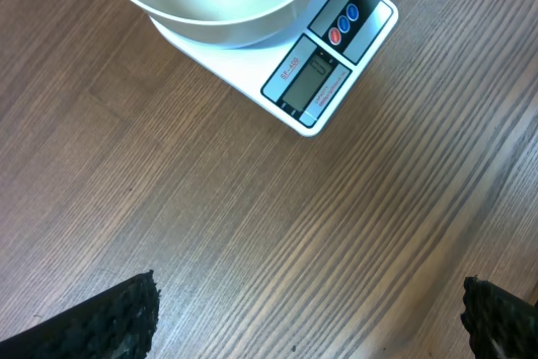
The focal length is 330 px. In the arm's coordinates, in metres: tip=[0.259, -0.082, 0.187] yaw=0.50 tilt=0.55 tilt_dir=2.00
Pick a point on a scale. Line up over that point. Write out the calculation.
Scale: pixel (295, 71)
Going straight down, the gripper lands at: (308, 236)
Gap right in the picture ≈ -0.013 m
Gap up in the picture ≈ 0.144 m
Picture right, in the arm's axes = (cos(yaw), sin(yaw)) = (cos(0.50), sin(0.50)) = (0.878, 0.479)
Picture up, in the arm's axes = (-sin(yaw), cos(yaw)) = (-0.479, 0.878)
Move = gap right × picture right + gap up × picture up = -0.013 × (0.878, 0.479) + 0.144 × (-0.479, 0.878) = (-0.080, 0.120) m
Goal = tip + move = (0.259, -0.082) + (-0.080, 0.120) = (0.179, 0.038) m
Length of the move = √((-0.080)² + 0.120²) = 0.144 m
Lined up before the move (within 0.02 m)? 0.144 ≥ 0.02, so no
